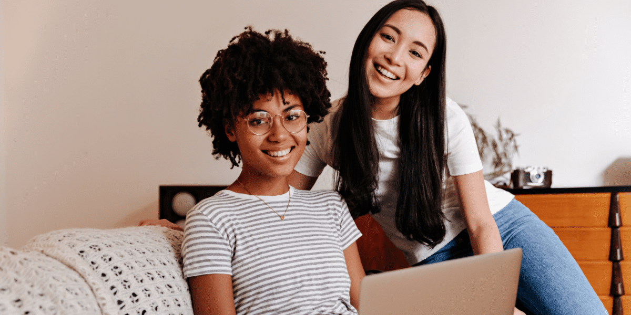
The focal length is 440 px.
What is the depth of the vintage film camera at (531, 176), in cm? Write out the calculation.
Opposite edges: (510, 177), (551, 177)
Real span ≈ 21.6 cm
Span in the image = 551 − 510 = 41 px
Depth = focal length × real span / span in the image = 440 × 21.6 / 41 = 231.8 cm
